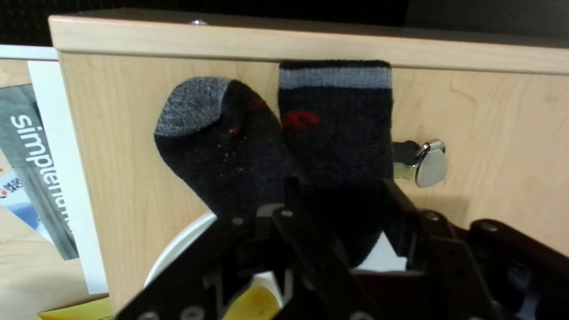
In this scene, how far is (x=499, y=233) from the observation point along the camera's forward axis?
116 millimetres

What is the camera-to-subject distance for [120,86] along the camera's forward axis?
0.666ft

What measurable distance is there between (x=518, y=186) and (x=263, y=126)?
0.880ft

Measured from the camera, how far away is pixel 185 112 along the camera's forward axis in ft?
0.653

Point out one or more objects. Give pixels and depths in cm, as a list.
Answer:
- sock [267,155]: 20.0 cm

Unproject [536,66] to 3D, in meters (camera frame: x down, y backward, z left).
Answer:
(-0.075, -0.256, -0.198)

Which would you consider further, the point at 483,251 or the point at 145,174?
the point at 145,174

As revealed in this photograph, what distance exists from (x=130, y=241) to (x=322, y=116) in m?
0.178

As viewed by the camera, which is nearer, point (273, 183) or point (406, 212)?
point (406, 212)

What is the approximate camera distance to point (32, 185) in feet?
0.840

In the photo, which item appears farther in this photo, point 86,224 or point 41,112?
point 86,224

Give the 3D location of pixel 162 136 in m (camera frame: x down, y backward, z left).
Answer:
(-0.016, -0.205, 0.077)

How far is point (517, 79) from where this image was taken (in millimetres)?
258

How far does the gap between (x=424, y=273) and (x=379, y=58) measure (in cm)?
16.7

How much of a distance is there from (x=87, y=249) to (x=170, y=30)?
0.210 m

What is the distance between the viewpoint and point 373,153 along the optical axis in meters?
0.200

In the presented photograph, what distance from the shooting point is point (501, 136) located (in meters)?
0.281

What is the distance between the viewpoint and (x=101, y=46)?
0.622 ft
